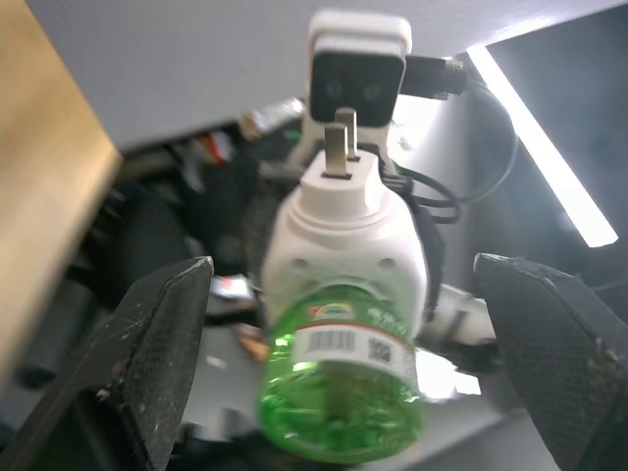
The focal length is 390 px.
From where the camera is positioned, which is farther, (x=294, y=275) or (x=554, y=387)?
(x=294, y=275)

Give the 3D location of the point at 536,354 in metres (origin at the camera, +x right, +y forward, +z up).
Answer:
(0.046, 0.077, -0.025)

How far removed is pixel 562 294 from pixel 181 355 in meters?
0.077

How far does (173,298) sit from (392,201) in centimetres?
6.8

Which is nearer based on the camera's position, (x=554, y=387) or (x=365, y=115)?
(x=554, y=387)

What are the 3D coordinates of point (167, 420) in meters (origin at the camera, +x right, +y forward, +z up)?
(-0.027, 0.073, -0.037)

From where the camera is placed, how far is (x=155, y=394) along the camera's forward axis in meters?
0.068

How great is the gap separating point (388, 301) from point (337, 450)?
0.042 meters

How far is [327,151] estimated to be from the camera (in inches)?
4.35

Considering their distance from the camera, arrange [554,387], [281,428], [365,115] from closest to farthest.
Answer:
[554,387]
[281,428]
[365,115]

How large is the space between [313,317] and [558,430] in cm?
5.6

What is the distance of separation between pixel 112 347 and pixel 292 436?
0.055 m

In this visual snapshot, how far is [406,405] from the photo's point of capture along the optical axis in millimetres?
89

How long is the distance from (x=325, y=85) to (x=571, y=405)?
15.0 cm

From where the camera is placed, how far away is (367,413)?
0.300 feet

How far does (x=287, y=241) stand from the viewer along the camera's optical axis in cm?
11.2

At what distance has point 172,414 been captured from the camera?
0.248ft

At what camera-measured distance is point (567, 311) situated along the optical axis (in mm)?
69

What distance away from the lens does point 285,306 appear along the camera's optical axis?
11.9 cm

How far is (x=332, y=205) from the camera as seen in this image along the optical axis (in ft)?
0.345

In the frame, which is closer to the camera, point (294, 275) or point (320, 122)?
point (294, 275)

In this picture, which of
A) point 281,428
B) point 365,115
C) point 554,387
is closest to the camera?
point 554,387

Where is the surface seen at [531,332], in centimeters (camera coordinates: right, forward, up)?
(4.6, 7.9, -2.1)
